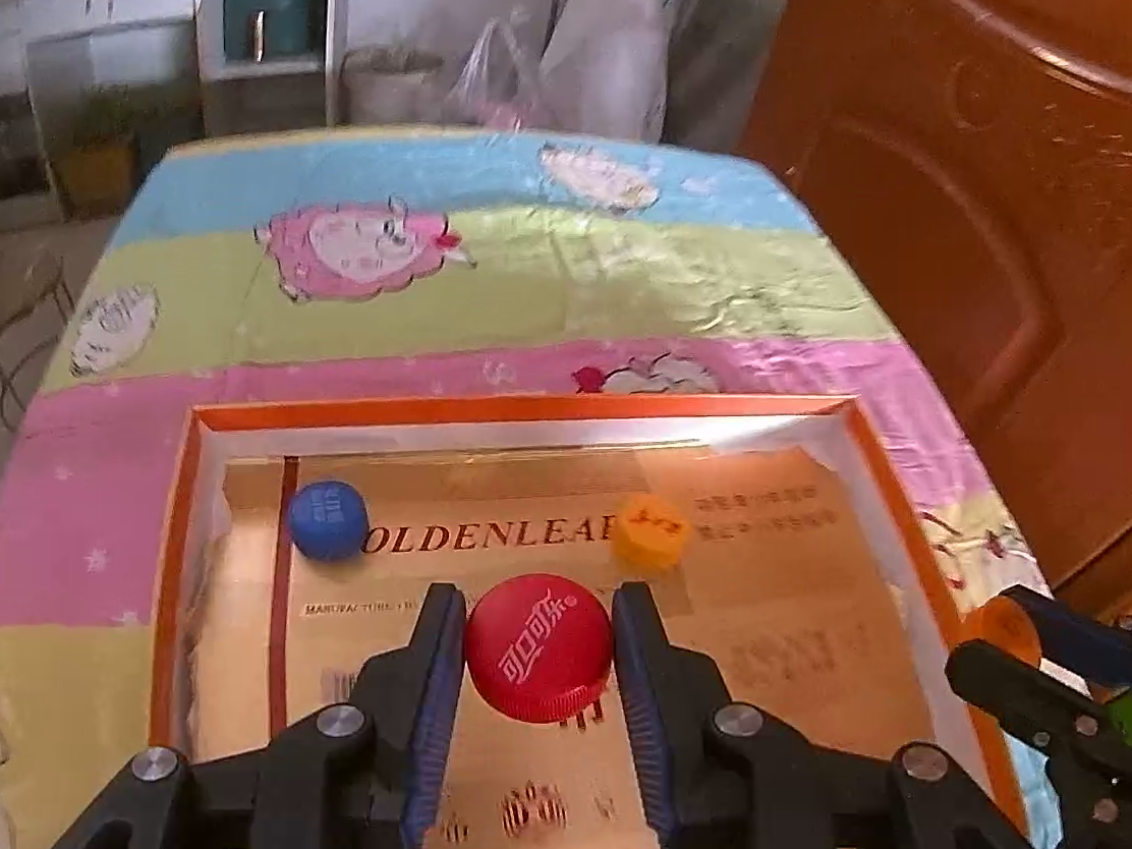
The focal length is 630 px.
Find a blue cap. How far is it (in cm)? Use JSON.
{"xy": [328, 519], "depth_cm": 21.6}
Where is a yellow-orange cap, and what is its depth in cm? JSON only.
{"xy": [647, 533], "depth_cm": 23.4}
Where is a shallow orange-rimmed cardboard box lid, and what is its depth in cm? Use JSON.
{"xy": [179, 543], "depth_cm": 19.0}
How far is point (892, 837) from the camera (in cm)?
5.8
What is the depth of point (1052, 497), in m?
0.469
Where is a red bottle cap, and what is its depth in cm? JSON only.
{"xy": [538, 647], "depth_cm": 11.1}
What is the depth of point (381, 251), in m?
0.348
